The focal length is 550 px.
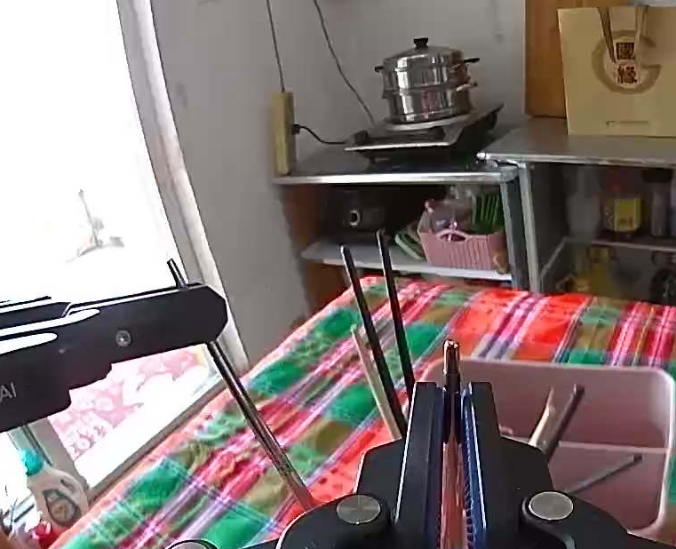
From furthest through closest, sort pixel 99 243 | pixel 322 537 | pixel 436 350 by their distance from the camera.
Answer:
pixel 99 243 → pixel 436 350 → pixel 322 537

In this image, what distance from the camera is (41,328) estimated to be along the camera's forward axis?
0.443 feet

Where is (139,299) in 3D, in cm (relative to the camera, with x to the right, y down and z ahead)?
(-6.2, 0.8, 16.1)

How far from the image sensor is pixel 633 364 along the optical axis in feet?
1.532

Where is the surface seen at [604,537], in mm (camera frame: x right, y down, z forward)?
(37, 39, 66)

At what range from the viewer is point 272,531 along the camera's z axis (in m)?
0.405

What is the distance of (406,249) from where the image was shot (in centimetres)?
147.1

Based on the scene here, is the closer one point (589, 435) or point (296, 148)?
point (589, 435)

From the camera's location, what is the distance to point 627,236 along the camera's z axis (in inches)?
53.84

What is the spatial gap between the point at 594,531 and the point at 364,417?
1.493 ft

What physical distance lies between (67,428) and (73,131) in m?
2.191

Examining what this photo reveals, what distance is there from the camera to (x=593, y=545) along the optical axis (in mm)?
65

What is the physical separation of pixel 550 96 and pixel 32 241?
3.336m

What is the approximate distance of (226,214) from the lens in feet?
4.901

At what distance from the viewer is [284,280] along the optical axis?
1685mm

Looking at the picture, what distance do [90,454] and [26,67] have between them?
2.346 metres

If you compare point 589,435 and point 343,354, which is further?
point 343,354

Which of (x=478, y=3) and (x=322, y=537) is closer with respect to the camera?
(x=322, y=537)

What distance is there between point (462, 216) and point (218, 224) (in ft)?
2.162

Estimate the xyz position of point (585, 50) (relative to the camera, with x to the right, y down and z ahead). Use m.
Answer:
(0.559, -0.529, 1.100)

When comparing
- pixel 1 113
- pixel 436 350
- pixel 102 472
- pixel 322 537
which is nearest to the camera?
pixel 322 537

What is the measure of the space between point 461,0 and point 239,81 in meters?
0.719

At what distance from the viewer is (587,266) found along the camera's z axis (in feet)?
4.866
